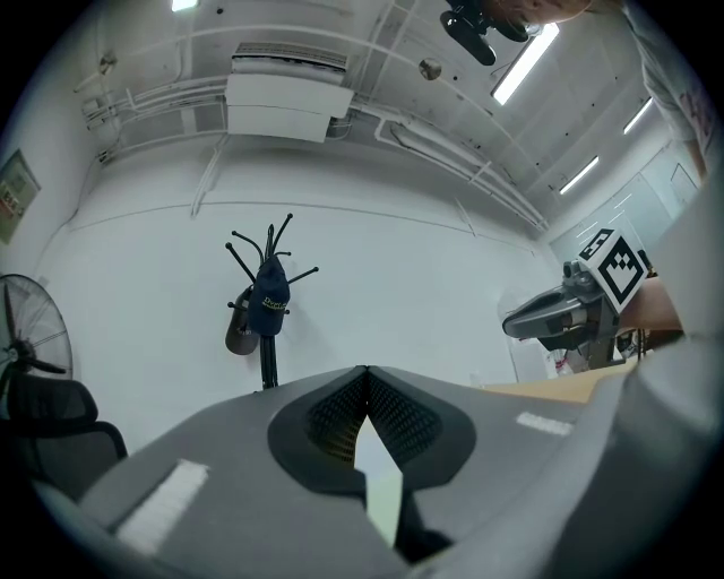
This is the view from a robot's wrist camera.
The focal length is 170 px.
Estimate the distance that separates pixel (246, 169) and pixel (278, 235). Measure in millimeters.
About 1037 mm
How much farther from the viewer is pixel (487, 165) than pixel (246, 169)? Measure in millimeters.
About 418 mm
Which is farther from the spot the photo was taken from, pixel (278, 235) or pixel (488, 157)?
Pixel (488, 157)
